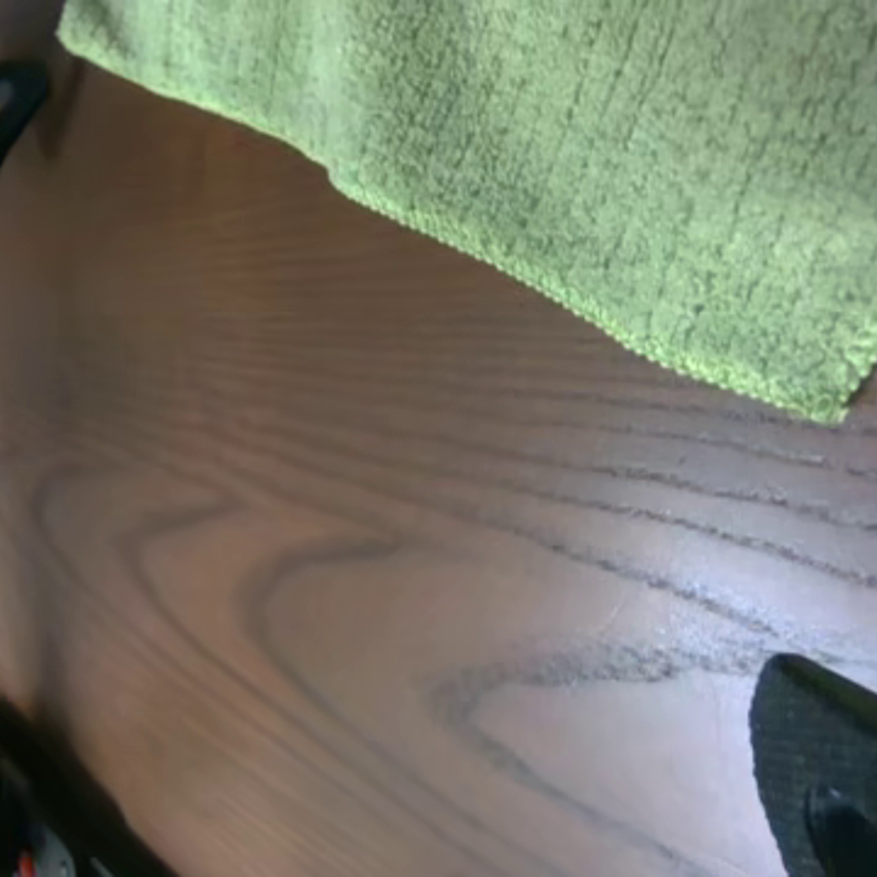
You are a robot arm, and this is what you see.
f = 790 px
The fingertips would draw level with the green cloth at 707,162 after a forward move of 8.4 cm.
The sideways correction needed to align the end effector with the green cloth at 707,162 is 6.6 cm to the right.
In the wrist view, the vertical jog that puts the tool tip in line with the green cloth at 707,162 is 5.7 cm up.
